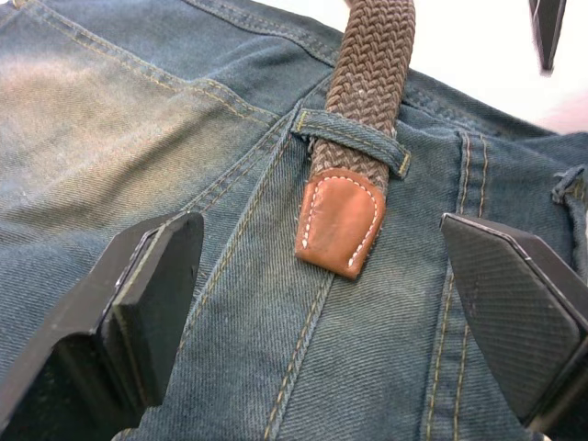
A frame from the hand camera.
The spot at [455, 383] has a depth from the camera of 10.5 cm.
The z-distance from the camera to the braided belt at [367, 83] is 15.5 cm.
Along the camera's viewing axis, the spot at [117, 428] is 6.5 cm out.
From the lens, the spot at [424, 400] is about 10.4 cm away.
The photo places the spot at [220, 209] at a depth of 13.7 cm.
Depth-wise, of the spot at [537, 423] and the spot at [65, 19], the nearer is the spot at [537, 423].
